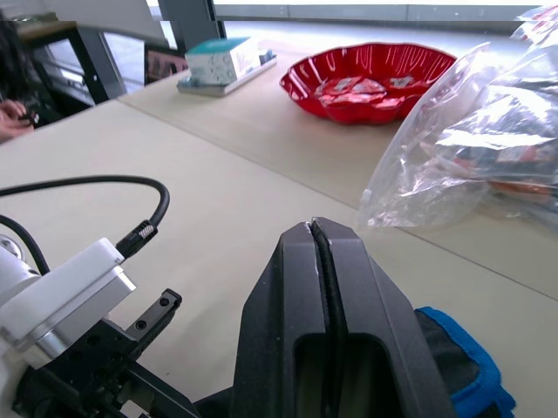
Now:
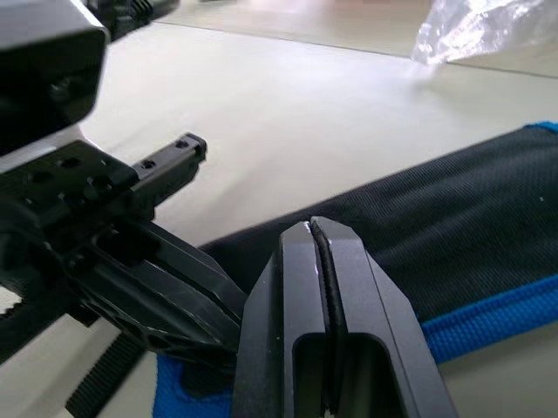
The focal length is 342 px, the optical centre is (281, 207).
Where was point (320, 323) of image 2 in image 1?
on the gripper
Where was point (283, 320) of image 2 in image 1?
on the gripper
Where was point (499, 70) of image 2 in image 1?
[418, 236]
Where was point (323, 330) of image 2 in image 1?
on the gripper
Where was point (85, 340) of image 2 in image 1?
out of view
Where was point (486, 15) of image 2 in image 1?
[407, 199]
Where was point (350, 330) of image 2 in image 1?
on the gripper
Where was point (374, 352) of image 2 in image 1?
on the gripper
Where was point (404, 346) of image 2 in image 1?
on the gripper
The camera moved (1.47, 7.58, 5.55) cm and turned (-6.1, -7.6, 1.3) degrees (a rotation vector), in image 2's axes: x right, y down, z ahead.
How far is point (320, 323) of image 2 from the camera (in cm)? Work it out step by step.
Match in image 1: it moves with the camera, so can't triangulate
Depth ≈ 6.0 cm
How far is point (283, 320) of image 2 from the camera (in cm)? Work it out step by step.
Match in image 1: it moves with the camera, so can't triangulate
Depth ≈ 6.0 cm
